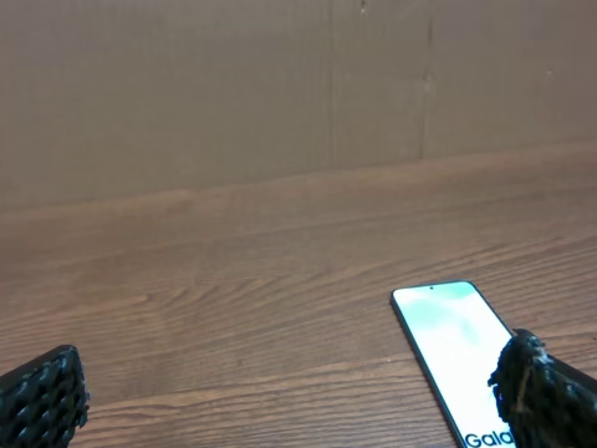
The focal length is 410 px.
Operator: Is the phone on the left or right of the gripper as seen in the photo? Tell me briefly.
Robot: Confirmed: right.
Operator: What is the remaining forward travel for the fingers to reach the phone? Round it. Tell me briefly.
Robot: Estimated 17 centimetres.
